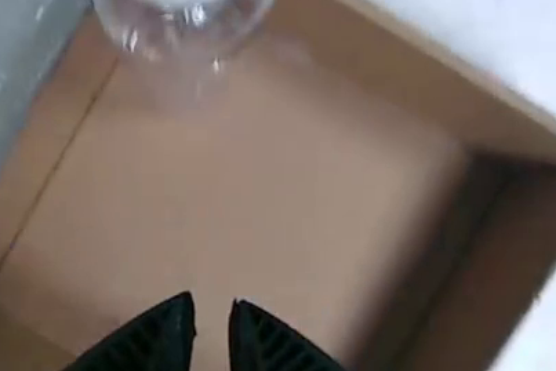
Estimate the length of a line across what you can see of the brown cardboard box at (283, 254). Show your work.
Physical size ≈ 16.5 cm
Edges: (32, 110), (484, 370)
Apparent size = √((484 − 32)² + (370 − 110)²) = 521 px
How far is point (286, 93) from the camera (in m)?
0.236
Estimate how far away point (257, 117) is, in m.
0.235
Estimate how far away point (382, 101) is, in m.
0.239
